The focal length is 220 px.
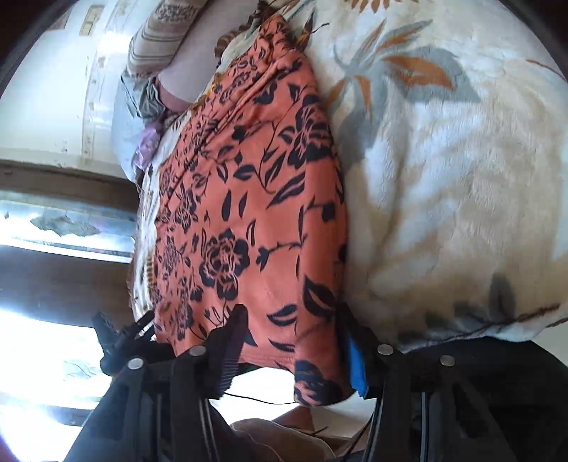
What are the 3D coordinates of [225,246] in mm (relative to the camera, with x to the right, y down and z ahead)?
(-60, -4, 201)

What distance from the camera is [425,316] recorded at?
91 millimetres

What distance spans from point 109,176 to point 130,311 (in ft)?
2.961

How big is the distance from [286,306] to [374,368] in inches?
3.08

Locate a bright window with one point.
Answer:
(53,220)

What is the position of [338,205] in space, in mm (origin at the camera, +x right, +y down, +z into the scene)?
(27, -24, 116)

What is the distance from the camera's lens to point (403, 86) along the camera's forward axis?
9.0 cm

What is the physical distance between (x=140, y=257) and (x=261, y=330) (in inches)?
29.83

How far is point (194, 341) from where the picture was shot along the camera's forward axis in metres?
0.230

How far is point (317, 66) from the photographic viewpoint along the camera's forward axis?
15.4 centimetres

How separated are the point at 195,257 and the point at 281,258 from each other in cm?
14.6

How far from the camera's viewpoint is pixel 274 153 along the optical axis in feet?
0.542

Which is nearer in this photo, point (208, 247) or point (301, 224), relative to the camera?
point (301, 224)

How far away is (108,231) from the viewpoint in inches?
40.42

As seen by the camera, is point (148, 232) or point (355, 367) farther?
point (148, 232)

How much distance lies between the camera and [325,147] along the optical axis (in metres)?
0.120

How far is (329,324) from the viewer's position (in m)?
0.104

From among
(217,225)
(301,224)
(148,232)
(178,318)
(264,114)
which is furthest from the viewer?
(148,232)
